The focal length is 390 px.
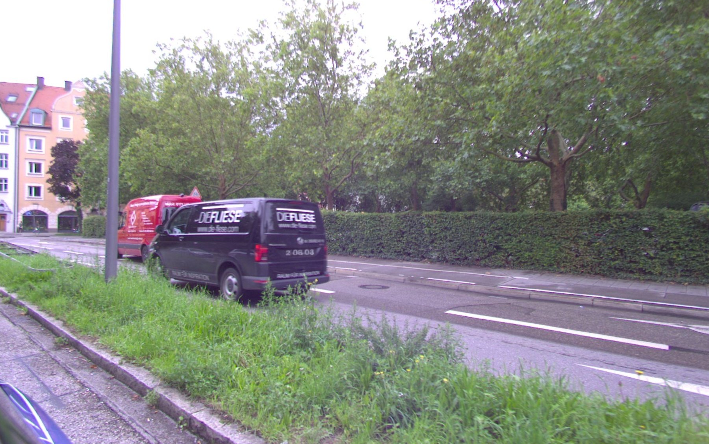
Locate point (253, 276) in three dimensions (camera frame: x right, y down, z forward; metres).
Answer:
(-1.73, 0.90, 6.72)

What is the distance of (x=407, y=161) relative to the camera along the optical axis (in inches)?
579

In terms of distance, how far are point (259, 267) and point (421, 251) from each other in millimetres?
8824

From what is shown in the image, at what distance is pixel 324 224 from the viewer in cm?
683

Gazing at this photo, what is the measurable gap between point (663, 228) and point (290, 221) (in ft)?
31.8

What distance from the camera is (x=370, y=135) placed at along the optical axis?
54.6ft

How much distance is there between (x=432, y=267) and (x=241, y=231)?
8.04 metres

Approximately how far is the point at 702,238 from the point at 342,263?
30.1ft

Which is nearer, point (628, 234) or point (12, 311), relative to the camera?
point (12, 311)

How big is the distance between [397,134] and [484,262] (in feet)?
18.8

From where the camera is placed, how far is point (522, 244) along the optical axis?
12.4 metres

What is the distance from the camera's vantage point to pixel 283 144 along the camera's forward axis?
22970mm

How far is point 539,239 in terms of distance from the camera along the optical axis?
1204 cm

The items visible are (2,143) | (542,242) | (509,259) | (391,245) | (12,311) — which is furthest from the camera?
(2,143)

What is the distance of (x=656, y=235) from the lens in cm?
1065

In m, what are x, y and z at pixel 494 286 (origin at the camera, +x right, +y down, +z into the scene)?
(3.46, 1.55, 9.87)

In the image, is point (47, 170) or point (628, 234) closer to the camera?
point (628, 234)

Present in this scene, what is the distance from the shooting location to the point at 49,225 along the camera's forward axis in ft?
196

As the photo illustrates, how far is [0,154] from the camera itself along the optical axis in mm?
57762

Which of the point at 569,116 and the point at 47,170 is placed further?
the point at 47,170

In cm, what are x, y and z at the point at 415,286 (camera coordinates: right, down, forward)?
(164, 167, 1062)

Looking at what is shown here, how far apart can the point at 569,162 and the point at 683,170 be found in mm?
35233

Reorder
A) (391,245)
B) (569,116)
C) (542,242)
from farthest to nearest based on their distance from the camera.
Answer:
1. (391,245)
2. (542,242)
3. (569,116)
